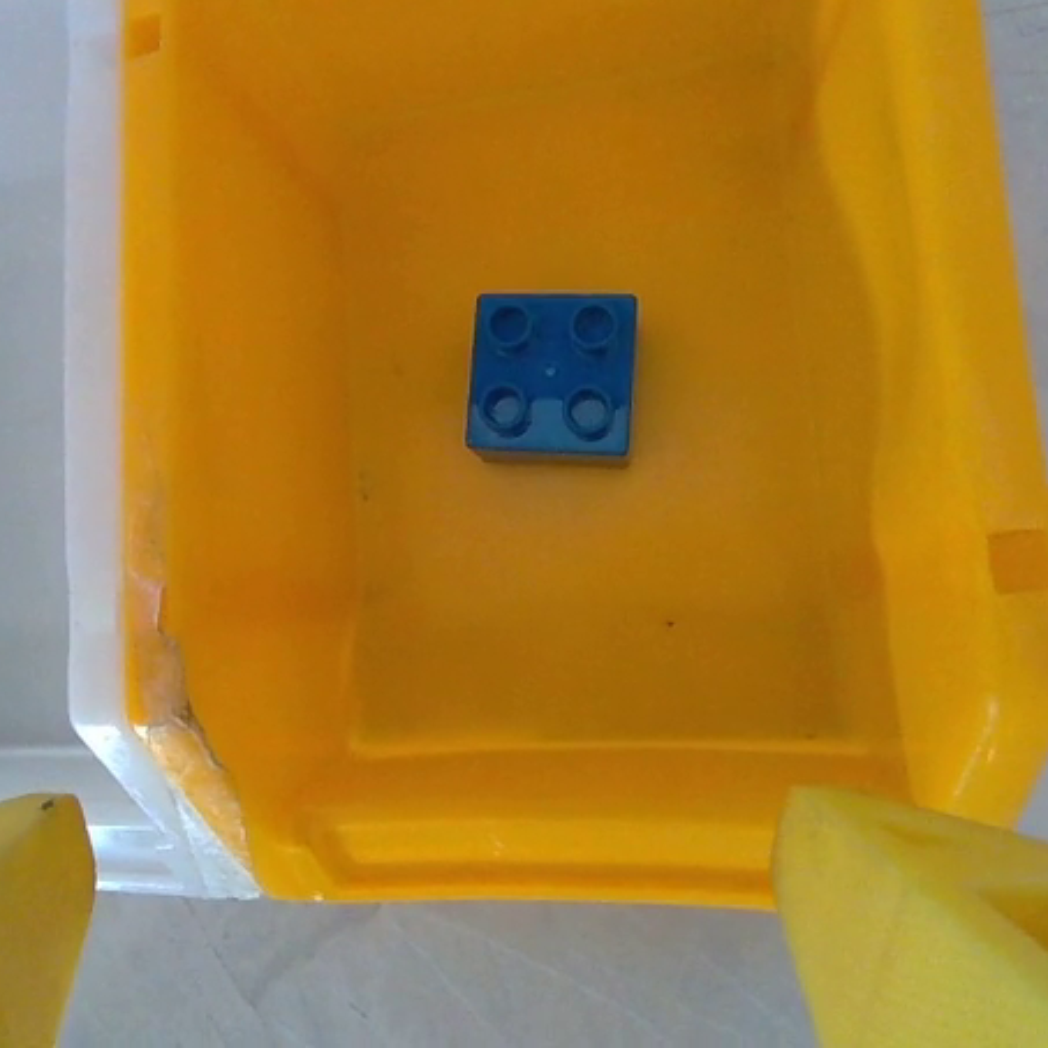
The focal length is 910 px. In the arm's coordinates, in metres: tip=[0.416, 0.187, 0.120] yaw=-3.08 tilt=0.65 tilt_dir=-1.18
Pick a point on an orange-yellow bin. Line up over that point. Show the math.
Orange-yellow bin: pixel (463, 676)
Going straight down, the gripper lands at: (532, 742)
Offset right in the image ≈ -0.016 m
Offset up in the image ≈ 0.012 m
Image right, in the arm's axes = (cos(yaw), sin(yaw)) = (cos(-3.08), sin(-3.08)) = (-0.998, -0.062)
Image up, in the arm's axes = (-sin(yaw), cos(yaw)) = (0.062, -0.998)
Move = offset right × image right + offset up × image up = -0.016 × (-0.998, -0.062) + 0.012 × (0.062, -0.998) = (0.017, -0.011) m
Target = tip + move = (0.416, 0.187) + (0.017, -0.011) = (0.433, 0.176) m
Distance to move = √(0.017² + (-0.011)²) = 0.02025 m
Lined up to begin with (within 0.02 m)? 0.02025 ≥ 0.02, so no
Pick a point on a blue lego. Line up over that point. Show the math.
Blue lego: pixel (551, 352)
Going straight down, the gripper lands at: (532, 742)
Offset right in the image ≈ 0.007 m
Offset up in the image ≈ 0.075 m
Image right, in the arm's axes = (cos(yaw), sin(yaw)) = (cos(-3.08), sin(-3.08)) = (-0.998, -0.062)
Image up, in the arm's axes = (-sin(yaw), cos(yaw)) = (0.062, -0.998)
Move = offset right × image right + offset up × image up = 0.007 × (-0.998, -0.062) + 0.075 × (0.062, -0.998) = (-0.002, -0.075) m
Target = tip + move = (0.416, 0.187) + (-0.002, -0.075) = (0.414, 0.112) m
Distance to move = √((-0.002)² + (-0.075)²) = 0.075 m
Lined up to begin with (within 0.02 m)? 0.075 ≥ 0.02, so no
